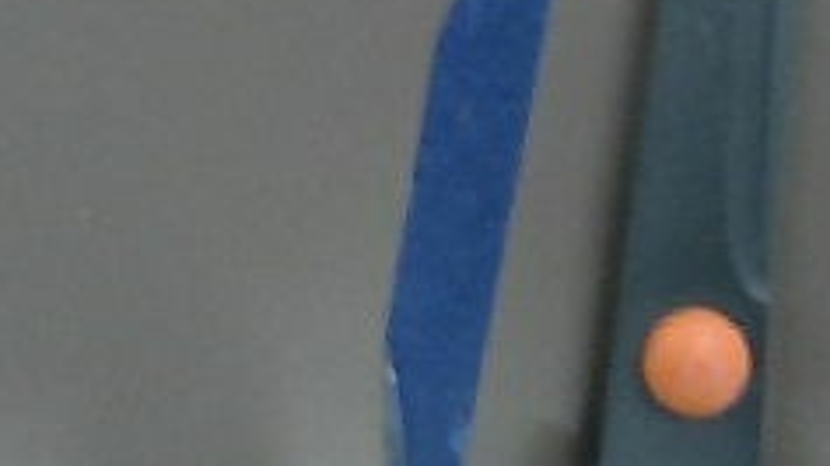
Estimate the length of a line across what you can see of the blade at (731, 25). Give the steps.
Real size ≈ 1.3 cm
Opposite edges: (655, 19), (791, 31)
Size in pixels = √((791 - 655)² + (31 - 19)²) = 137 px
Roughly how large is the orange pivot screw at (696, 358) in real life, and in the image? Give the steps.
Real size ≈ 1.1 cm
Opposite edges: (696, 306), (696, 418)
Size in pixels = 418 - 306 = 112 px
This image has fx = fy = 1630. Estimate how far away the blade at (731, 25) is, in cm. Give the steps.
Depth = focal length · real size / size in pixels = 1630 · 1.3 / 137 = 15.5 cm
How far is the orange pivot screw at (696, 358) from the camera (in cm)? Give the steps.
Depth = focal length · real size / size in pixels = 1630 · 1.1 / 112 = 16.0 cm
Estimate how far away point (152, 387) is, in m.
0.157
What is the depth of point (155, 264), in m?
0.155
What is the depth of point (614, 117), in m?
0.155
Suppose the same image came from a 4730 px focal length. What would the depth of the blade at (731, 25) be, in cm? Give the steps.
Depth = focal length · real size / size in pixels = 4730 · 1.3 / 137 = 44.9 cm
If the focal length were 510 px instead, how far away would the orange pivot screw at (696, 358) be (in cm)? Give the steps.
Depth = focal length · real size / size in pixels = 510 · 1.1 / 112 = 5.0 cm
